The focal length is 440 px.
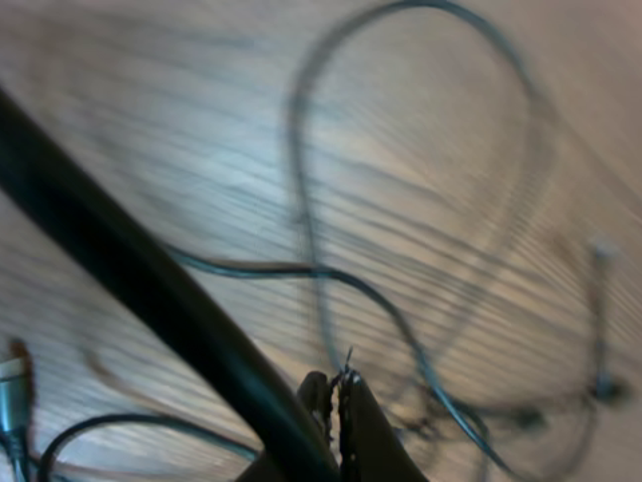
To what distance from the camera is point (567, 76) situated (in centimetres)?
27.2

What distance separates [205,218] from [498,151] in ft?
0.58

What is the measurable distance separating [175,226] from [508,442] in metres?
0.28

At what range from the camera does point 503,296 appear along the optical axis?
0.28 metres

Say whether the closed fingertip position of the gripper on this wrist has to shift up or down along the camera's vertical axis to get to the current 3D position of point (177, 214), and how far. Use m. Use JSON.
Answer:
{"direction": "up", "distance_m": 0.046}

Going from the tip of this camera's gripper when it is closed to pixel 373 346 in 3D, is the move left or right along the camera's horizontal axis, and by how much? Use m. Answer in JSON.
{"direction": "right", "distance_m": 0.027}

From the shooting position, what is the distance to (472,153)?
0.830 ft

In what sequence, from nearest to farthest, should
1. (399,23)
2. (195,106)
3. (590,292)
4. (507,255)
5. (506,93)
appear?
(195,106) → (399,23) → (506,93) → (507,255) → (590,292)

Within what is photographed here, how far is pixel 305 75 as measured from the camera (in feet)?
0.68

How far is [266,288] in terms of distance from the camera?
0.22 m

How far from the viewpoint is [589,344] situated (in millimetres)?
328

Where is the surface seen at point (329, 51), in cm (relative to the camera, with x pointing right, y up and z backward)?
(0.4, 9.2, -21.0)

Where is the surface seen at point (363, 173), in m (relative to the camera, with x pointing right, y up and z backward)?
(0.022, 0.035, -0.228)

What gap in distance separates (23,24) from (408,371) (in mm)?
249

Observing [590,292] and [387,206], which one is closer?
[387,206]

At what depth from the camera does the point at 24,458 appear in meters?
0.19

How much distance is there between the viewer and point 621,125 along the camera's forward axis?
29.9cm

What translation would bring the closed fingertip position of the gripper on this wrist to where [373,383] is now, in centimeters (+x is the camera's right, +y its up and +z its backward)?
(2.8, -5.0, -16.0)

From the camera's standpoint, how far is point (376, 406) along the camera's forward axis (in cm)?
7.6

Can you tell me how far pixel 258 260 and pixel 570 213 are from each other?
0.22 metres

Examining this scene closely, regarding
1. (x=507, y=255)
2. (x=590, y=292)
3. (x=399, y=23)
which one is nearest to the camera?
(x=399, y=23)

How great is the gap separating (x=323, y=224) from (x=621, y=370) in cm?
30.5

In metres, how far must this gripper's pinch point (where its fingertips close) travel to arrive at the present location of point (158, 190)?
0.14

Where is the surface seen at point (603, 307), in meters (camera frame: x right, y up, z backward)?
(0.221, -0.052, -0.326)

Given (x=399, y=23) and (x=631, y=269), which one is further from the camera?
(x=631, y=269)

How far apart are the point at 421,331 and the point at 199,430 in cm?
13.5

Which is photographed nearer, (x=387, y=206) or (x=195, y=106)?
(x=195, y=106)
